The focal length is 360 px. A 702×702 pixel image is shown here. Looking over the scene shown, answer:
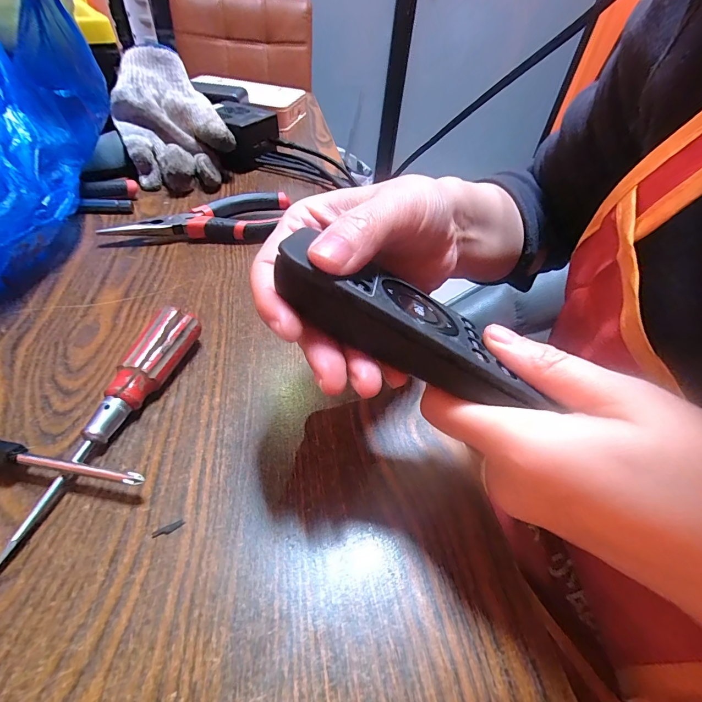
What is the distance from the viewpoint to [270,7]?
107.0 centimetres

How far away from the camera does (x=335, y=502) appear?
0.17 m

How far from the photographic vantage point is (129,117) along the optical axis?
379 mm

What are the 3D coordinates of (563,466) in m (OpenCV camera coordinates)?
(0.063, 0.034, 0.107)

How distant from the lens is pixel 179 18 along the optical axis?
3.331 feet

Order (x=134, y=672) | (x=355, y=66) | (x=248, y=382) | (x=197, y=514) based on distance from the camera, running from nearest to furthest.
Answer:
(x=134, y=672)
(x=197, y=514)
(x=248, y=382)
(x=355, y=66)

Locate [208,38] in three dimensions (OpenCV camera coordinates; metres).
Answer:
(-0.419, -0.920, 1.067)

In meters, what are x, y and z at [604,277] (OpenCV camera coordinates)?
(0.124, -0.036, 0.177)

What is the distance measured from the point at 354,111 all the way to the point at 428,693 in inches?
68.74

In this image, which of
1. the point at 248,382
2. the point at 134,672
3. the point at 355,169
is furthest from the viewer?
the point at 355,169

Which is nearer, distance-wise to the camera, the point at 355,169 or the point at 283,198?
the point at 283,198

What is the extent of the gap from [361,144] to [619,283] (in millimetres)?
1716

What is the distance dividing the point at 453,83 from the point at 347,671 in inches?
86.12

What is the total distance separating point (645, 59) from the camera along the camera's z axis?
0.569 feet

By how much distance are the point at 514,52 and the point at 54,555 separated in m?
2.49

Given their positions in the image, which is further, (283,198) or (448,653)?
(283,198)

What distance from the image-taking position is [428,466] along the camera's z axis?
18.8cm

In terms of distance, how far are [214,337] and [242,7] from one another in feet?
4.29

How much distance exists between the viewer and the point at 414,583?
149mm

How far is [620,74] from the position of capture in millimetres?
186

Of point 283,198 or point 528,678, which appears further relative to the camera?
point 283,198

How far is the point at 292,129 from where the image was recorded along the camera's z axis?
550 millimetres

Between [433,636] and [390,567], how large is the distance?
27mm
